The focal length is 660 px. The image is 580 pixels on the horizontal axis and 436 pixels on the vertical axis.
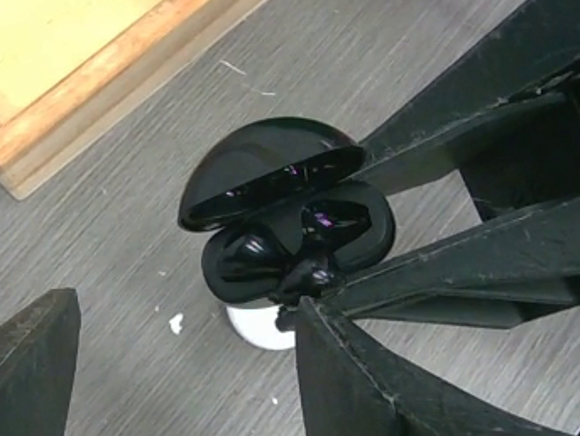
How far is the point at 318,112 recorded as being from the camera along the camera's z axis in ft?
1.269

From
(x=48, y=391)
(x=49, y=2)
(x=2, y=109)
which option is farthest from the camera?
(x=49, y=2)

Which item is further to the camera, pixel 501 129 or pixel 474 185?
pixel 474 185

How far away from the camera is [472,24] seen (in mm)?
424

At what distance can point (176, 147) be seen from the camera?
0.365 m

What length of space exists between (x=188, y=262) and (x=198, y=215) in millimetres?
193

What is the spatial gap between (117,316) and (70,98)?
0.365 feet

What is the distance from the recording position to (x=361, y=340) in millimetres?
115

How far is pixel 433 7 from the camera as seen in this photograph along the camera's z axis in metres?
0.423

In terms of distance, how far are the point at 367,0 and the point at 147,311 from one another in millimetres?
232

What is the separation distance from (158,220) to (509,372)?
0.653 feet

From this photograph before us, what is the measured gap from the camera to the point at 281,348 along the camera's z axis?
340 millimetres

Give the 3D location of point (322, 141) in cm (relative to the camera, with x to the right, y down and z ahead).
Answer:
(0.7, -1.7, 15.2)

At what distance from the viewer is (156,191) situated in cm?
35.5

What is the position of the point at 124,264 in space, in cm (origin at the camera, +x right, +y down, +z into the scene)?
(-8.7, 2.4, 33.9)

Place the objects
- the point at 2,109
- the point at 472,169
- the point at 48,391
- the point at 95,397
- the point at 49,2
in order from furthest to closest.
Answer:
the point at 49,2 > the point at 2,109 > the point at 95,397 > the point at 472,169 > the point at 48,391

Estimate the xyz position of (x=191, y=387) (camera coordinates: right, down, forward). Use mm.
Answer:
(-49, 85, 326)

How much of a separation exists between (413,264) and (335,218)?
2.2 cm

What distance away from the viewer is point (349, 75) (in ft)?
1.305

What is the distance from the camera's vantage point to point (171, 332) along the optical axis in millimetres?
333

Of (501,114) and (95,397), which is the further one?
(95,397)

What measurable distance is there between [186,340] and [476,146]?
195 millimetres

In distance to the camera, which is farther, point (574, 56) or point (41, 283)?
point (41, 283)
